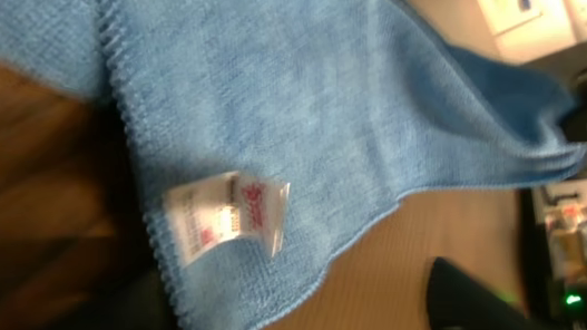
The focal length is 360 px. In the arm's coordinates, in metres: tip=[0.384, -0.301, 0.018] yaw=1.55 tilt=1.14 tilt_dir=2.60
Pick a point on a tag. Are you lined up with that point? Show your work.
Tag: pixel (223, 207)
Going straight down, the gripper lands at: (230, 279)
Gap right in the image ≈ -0.009 m
Gap up in the image ≈ 0.020 m
Image right, in the arm's axes = (cos(yaw), sin(yaw)) = (cos(1.55), sin(1.55)) = (0.021, 1.000)
Image up, in the arm's axes = (-sin(yaw), cos(yaw)) = (-1.000, 0.021)
Move = gap right × image right + gap up × image up = -0.009 × (0.021, 1.000) + 0.020 × (-1.000, 0.021) = (-0.020, -0.009) m
New position = tip + move = (0.384, -0.301) + (-0.020, -0.009) = (0.364, -0.310) m
Distance to move = √((-0.020)² + (-0.009)²) = 0.022 m
Lined up (within 0.02 m)? 0.022 ≥ 0.02, so no
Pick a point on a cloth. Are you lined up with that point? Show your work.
Cloth: pixel (285, 78)
Going straight down, the gripper lands at: (230, 279)
Gap right in the image ≈ 0.017 m
Gap up in the image ≈ 0.082 m
Image right, in the arm's axes = (cos(yaw), sin(yaw)) = (cos(1.55), sin(1.55)) = (0.021, 1.000)
Image up, in the arm's axes = (-sin(yaw), cos(yaw)) = (-1.000, 0.021)
Move = gap right × image right + gap up × image up = 0.017 × (0.021, 1.000) + 0.082 × (-1.000, 0.021) = (-0.082, 0.019) m
New position = tip + move = (0.384, -0.301) + (-0.082, 0.019) = (0.302, -0.282) m
Distance to move = √((-0.082)² + 0.019²) = 0.084 m
Lined up (within 0.02 m)? 0.084 ≥ 0.02, so no
